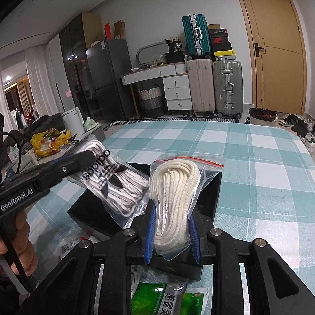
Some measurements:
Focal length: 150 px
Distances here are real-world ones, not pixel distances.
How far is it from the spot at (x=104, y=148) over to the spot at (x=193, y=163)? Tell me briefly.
Around 4.0 in.
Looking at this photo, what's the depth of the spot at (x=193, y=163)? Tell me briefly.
Somewhere near 4.9 in.
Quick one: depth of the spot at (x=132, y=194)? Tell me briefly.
Around 6.3 in.
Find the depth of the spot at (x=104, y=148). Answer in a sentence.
The depth is 6.5 in.
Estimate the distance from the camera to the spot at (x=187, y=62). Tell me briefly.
About 59.6 in from the camera.
